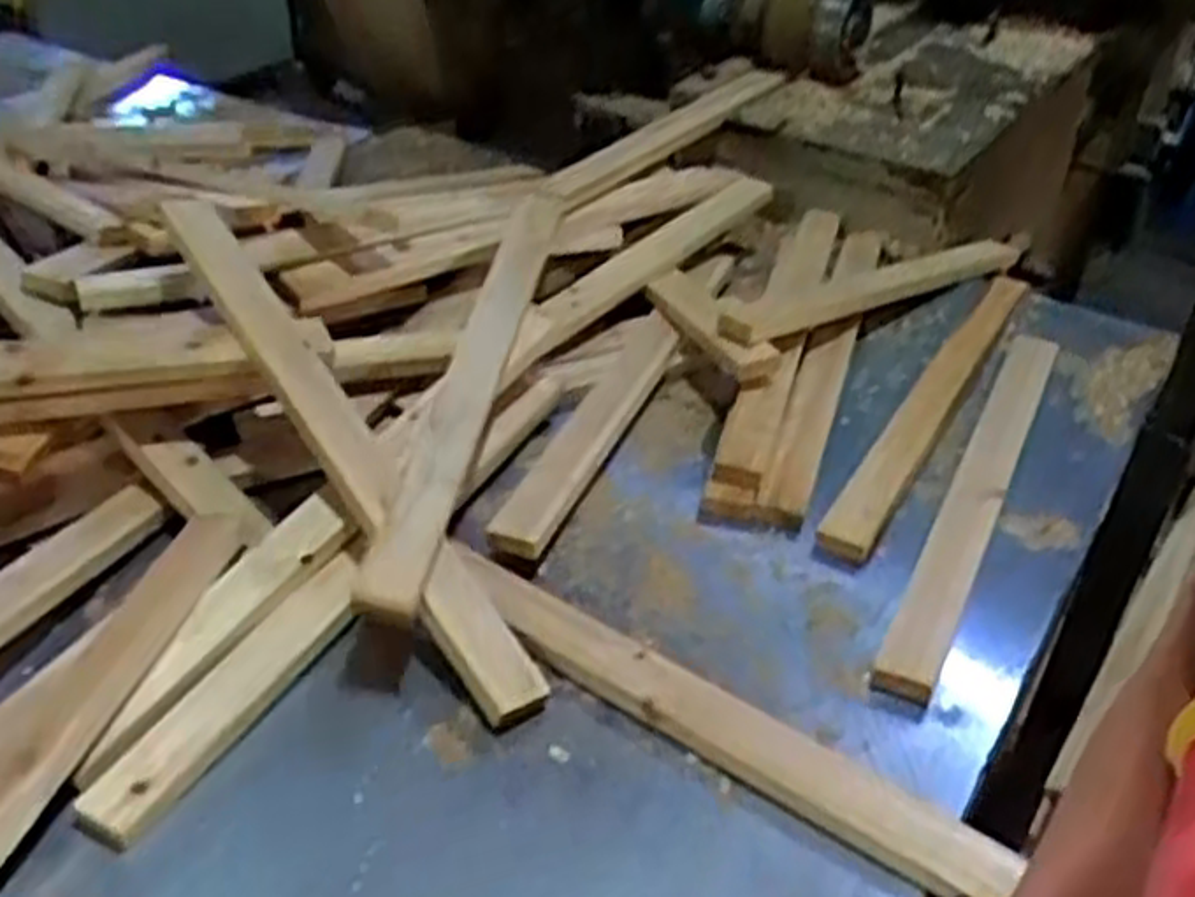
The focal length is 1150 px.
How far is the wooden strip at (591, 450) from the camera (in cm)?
97.8
